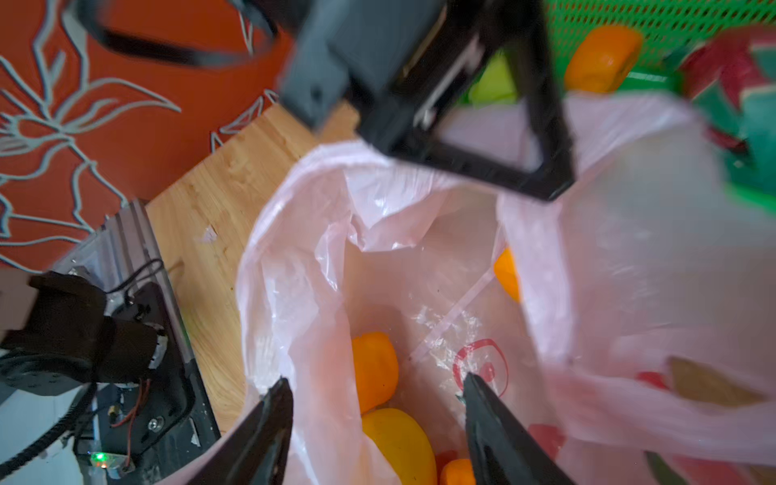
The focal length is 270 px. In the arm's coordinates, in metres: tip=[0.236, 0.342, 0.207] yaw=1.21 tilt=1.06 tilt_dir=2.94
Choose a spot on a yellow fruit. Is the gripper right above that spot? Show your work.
Yellow fruit: pixel (398, 444)
Going straight down, the gripper lands at: (430, 407)
Offset right in the picture ≈ -0.017 m
Offset up in the picture ≈ -0.021 m
Picture right, in the arm's axes = (cos(yaw), sin(yaw)) = (cos(1.21), sin(1.21)) = (0.353, 0.936)
Picture up, in the arm's axes = (-sin(yaw), cos(yaw)) = (-0.936, 0.353)
Move = offset right * picture right + offset up * picture up = -0.017 * (0.353, 0.936) + (-0.021) * (-0.936, 0.353) = (0.014, -0.023) m
New position = tip + move = (0.236, 0.342) + (0.014, -0.023) = (0.250, 0.319) m
Distance to move = sqrt(0.014^2 + (-0.023)^2) = 0.027 m
Lined up (within 0.02 m)? 0.027 >= 0.02, so no
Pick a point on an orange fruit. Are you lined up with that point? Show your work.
Orange fruit: pixel (374, 365)
Going straight down, the gripper lands at: (430, 407)
Offset right in the picture ≈ -0.034 m
Offset up in the picture ≈ 0.025 m
Picture right, in the arm's axes = (cos(yaw), sin(yaw)) = (cos(1.21), sin(1.21)) = (0.353, 0.936)
Picture up, in the arm's axes = (-sin(yaw), cos(yaw)) = (-0.936, 0.353)
Move = offset right * picture right + offset up * picture up = -0.034 * (0.353, 0.936) + 0.025 * (-0.936, 0.353) = (-0.035, -0.023) m
New position = tip + move = (0.236, 0.342) + (-0.035, -0.023) = (0.201, 0.319) m
Distance to move = sqrt((-0.035)^2 + (-0.023)^2) = 0.042 m
Lined up (within 0.02 m)? 0.042 >= 0.02, so no
